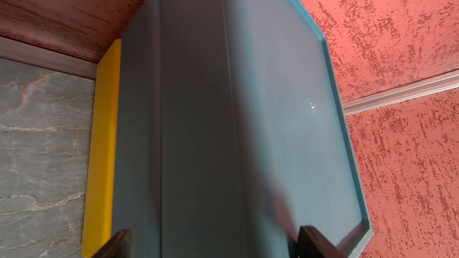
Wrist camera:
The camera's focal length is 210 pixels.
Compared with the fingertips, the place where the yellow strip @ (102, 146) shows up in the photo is higher.
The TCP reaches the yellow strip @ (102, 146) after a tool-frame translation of 110 mm to the left, 23 mm down and 107 mm forward.
